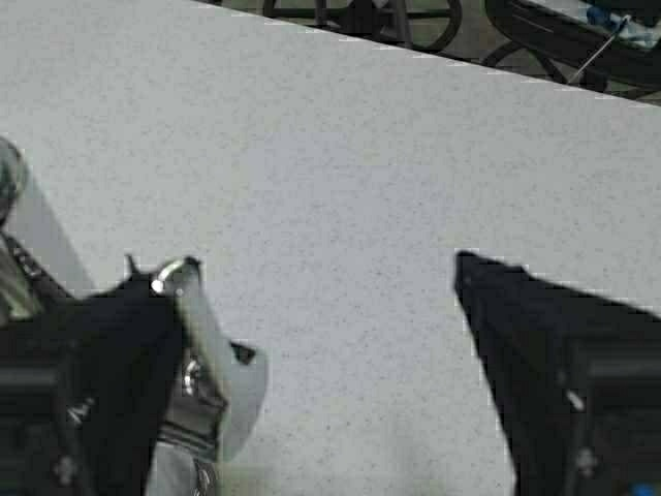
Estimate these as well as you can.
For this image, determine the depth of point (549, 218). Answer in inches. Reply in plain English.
Relative to the camera, point (549, 218) sits at a depth of 19.0 in.
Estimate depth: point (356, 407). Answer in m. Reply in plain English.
Point (356, 407) appears at a camera distance of 0.398 m.
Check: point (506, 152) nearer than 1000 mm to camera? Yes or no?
yes
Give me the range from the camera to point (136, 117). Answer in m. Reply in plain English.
The distance between the lens and point (136, 117) is 0.549 m.
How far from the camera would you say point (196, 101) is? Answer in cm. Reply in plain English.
Point (196, 101) sits 56.2 cm from the camera.
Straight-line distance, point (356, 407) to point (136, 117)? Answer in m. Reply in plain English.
The estimated distance from point (136, 117) to point (356, 407) is 0.311 m.
